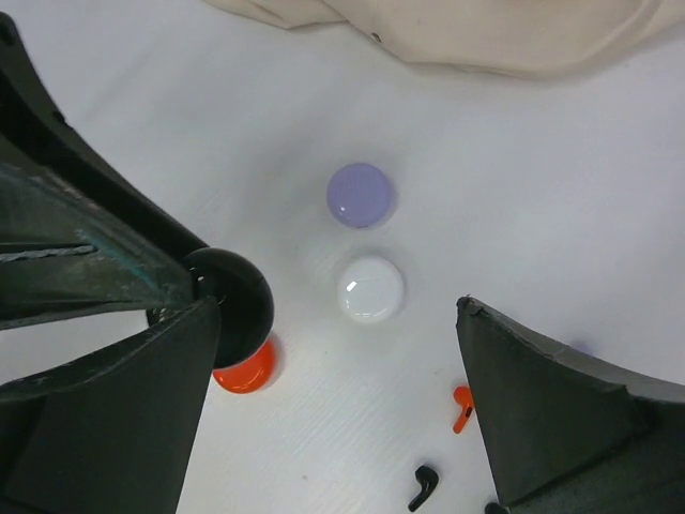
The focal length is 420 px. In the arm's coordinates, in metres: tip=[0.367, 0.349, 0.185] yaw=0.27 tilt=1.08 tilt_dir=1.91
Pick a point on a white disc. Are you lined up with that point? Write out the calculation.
White disc: pixel (371, 284)
Going straight down, the gripper lands at: (366, 321)
Offset right in the image ≈ 0.005 m
Offset up in the image ≈ 0.026 m
Image right, in the arm's axes = (cos(yaw), sin(yaw)) = (cos(0.27), sin(0.27)) = (0.964, 0.267)
Image up, in the arm's axes = (-sin(yaw), cos(yaw)) = (-0.267, 0.964)
Move = offset right · image right + offset up · image up = 0.005 · (0.964, 0.267) + 0.026 · (-0.267, 0.964) = (-0.002, 0.026) m
Target = tip + move = (0.367, 0.349) + (-0.002, 0.026) = (0.365, 0.375) m
Distance to move = √((-0.002)² + 0.026²) = 0.026 m
Lined up (within 0.02 m)? 0.026 ≥ 0.02, so no
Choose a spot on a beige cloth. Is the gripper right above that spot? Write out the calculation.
Beige cloth: pixel (507, 36)
Going straight down, the gripper lands at: (366, 321)
Offset right in the image ≈ 0.108 m
Offset up in the image ≈ 0.203 m
Image right, in the arm's axes = (cos(yaw), sin(yaw)) = (cos(0.27), sin(0.27)) = (0.964, 0.267)
Image up, in the arm's axes = (-sin(yaw), cos(yaw)) = (-0.267, 0.964)
Move = offset right · image right + offset up · image up = 0.108 · (0.964, 0.267) + 0.203 · (-0.267, 0.964) = (0.050, 0.225) m
Target = tip + move = (0.367, 0.349) + (0.050, 0.225) = (0.417, 0.574) m
Distance to move = √(0.050² + 0.225²) = 0.230 m
Lined up (within 0.02 m)? 0.230 ≥ 0.02, so no
